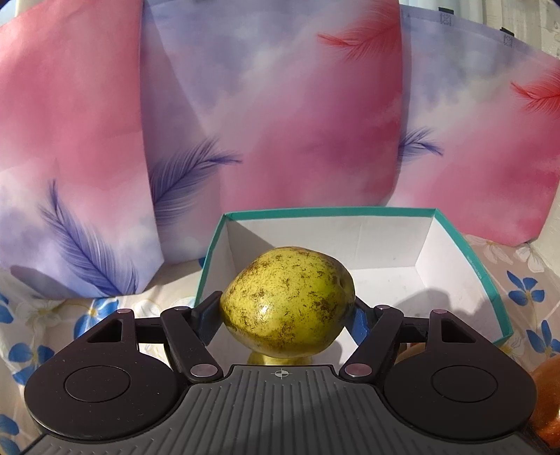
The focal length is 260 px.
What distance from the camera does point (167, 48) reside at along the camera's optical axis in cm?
23.3

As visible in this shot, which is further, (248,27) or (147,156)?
(147,156)

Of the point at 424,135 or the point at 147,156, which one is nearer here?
the point at 147,156

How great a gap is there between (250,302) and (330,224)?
9.32 inches

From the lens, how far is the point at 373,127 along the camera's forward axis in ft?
1.19

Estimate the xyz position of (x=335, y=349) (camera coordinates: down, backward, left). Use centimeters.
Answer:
(13.4, -27.3, -6.3)

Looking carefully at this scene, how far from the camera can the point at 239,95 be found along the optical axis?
0.971ft

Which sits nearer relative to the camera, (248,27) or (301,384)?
(301,384)

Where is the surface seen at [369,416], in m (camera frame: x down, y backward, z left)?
(0.042, -0.046, -0.020)

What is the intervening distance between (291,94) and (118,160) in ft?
0.77

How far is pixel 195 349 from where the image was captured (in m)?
0.07

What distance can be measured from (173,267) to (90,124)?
0.25 m

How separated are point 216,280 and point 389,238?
0.753 feet

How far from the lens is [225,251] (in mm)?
320

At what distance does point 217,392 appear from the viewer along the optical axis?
53 mm

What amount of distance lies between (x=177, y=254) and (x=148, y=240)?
7.3 cm

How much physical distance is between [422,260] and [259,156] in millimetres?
279

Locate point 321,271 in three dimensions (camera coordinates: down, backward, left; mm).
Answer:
(17, -107, -17)

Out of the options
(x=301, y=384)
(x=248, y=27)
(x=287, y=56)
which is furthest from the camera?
(x=287, y=56)

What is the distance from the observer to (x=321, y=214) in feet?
1.03

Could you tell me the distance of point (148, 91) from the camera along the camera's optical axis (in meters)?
0.25

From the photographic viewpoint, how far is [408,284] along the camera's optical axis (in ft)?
1.12

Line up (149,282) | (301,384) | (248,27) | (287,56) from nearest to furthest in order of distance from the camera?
(301,384)
(248,27)
(287,56)
(149,282)
